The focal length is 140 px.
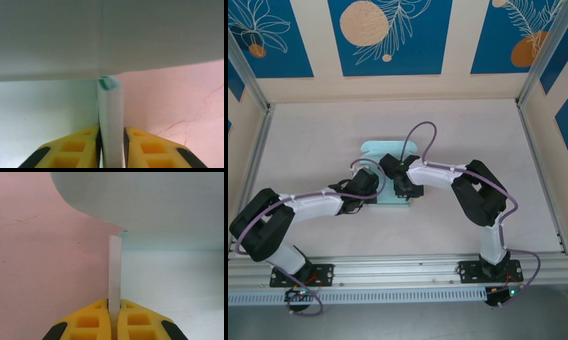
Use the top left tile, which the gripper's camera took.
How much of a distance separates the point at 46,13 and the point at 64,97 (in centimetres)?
5.1

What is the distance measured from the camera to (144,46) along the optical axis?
8.8 centimetres

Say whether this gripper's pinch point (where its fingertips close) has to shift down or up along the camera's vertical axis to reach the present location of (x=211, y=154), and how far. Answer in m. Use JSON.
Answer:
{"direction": "down", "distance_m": 0.024}

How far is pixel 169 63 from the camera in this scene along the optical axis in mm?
91

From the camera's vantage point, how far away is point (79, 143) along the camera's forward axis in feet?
0.232

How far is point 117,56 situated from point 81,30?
0.027 m

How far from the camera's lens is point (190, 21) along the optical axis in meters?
0.087

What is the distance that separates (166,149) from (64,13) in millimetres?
89

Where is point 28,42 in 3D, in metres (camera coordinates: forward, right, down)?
(0.081, -0.049, -0.025)

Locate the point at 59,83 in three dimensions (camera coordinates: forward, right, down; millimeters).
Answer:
(85, -32, -1)

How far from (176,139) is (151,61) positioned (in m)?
0.063

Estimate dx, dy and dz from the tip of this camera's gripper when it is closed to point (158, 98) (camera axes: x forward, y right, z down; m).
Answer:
(0.001, 0.031, -0.024)

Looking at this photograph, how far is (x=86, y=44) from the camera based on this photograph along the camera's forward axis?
3.30 inches

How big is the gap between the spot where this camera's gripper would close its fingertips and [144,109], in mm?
27

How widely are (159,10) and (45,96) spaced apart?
88 mm

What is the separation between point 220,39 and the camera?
0.091 meters

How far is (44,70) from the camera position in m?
0.084

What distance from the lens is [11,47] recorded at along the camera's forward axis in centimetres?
8.0

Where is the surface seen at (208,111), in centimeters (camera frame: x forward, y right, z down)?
(10.2, 7.3, 2.1)

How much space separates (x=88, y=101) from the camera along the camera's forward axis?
8.9cm

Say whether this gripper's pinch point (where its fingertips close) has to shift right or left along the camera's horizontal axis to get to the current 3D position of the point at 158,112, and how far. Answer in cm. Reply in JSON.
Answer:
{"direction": "right", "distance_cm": 3.2}
